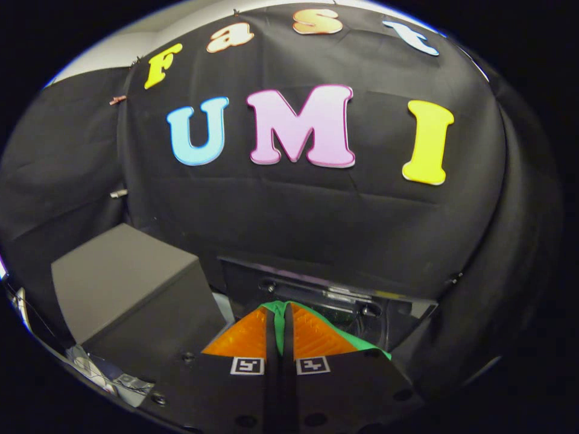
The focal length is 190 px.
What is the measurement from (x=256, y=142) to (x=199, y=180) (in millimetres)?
329

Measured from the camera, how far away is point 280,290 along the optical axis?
1.010 ft

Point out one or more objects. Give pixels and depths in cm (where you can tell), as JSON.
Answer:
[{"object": "grey box", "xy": [123, 278], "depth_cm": 25.0}, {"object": "dark washer", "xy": [324, 295], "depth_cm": 28.5}, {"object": "green cloth", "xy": [281, 313]}]

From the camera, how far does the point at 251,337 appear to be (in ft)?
0.290

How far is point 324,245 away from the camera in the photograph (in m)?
0.728

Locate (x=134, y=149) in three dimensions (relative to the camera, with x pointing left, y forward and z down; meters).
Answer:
(0.915, 0.799, -0.472)

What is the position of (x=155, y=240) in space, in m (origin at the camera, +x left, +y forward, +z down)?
(0.326, 0.391, 0.064)

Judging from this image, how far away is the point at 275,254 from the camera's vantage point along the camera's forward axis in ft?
2.682

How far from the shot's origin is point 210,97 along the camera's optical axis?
586 mm

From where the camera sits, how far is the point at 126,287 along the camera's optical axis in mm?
229

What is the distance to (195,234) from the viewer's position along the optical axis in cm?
91.5

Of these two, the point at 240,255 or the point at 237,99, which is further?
the point at 240,255

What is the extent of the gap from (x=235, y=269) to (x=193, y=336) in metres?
0.235

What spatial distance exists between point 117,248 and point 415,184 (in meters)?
0.889

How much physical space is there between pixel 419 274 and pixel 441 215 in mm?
309

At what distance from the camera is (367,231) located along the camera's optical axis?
2.138ft

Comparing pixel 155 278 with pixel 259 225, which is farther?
pixel 259 225

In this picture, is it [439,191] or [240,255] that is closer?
[439,191]
